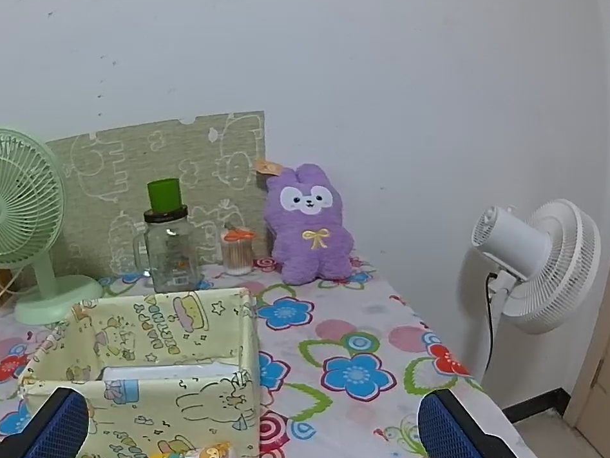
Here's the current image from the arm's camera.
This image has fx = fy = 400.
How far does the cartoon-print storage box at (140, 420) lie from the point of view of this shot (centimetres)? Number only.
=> 28.5
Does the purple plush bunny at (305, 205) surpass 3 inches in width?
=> Yep.
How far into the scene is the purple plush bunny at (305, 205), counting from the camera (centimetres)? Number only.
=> 64.4
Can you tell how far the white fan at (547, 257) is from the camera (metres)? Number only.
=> 0.612
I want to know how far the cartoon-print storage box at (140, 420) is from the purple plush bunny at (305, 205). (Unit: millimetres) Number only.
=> 460
